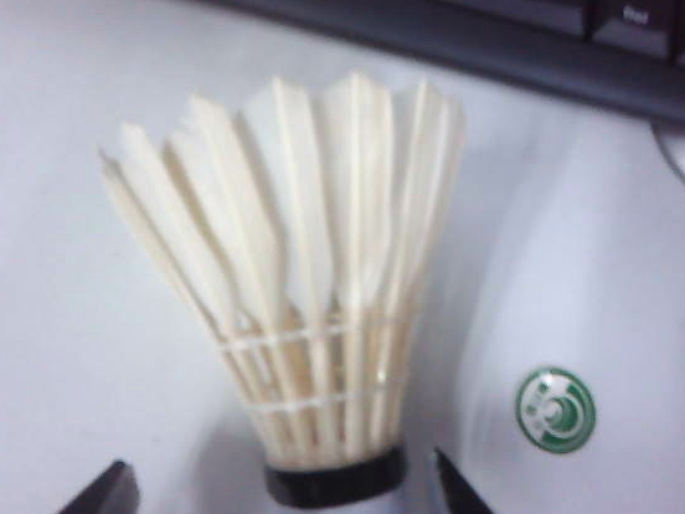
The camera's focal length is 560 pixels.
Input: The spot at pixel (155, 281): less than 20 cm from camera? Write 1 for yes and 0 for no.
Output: 1
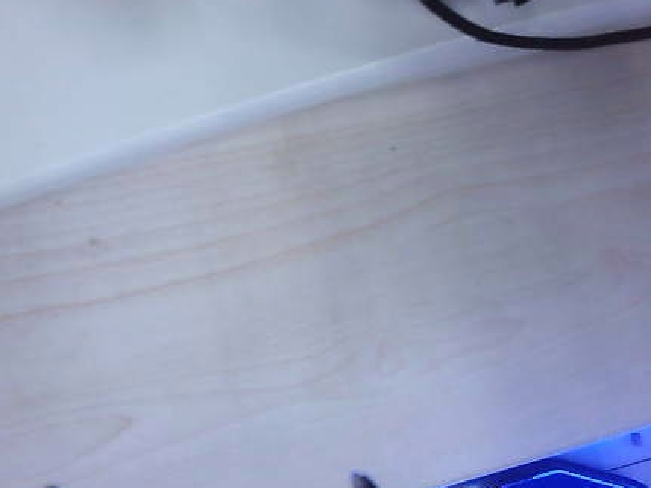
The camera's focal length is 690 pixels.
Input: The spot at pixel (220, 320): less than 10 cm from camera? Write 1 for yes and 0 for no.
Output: 0
